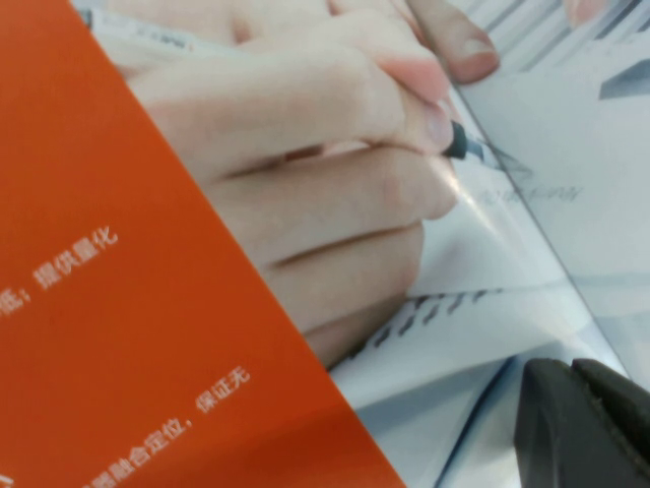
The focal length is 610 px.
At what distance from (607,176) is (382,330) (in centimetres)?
4.9

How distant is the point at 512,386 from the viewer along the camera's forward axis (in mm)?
114

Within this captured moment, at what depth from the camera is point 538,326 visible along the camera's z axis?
11.4 centimetres

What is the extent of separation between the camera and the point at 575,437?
83 mm

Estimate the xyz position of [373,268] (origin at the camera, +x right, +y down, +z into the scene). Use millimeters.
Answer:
(9, 3, 106)

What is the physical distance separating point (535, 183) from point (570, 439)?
4.7cm

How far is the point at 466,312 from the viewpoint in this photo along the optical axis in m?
0.11

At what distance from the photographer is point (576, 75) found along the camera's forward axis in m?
0.11

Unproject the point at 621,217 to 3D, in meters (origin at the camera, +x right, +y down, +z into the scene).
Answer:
(0.055, -0.006, 0.113)

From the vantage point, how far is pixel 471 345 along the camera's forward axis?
0.11 m

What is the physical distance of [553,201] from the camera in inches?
4.38

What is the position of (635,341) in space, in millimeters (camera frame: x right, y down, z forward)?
(59, 17, 117)

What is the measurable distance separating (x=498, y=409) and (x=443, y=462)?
0.046 ft

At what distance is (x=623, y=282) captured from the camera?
0.12 metres

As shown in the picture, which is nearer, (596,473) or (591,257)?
(596,473)

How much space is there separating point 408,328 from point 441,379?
11mm

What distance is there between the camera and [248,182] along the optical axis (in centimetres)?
9.8

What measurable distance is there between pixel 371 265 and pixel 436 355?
2.1 centimetres

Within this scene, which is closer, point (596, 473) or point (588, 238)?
point (596, 473)

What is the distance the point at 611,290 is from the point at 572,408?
34 mm
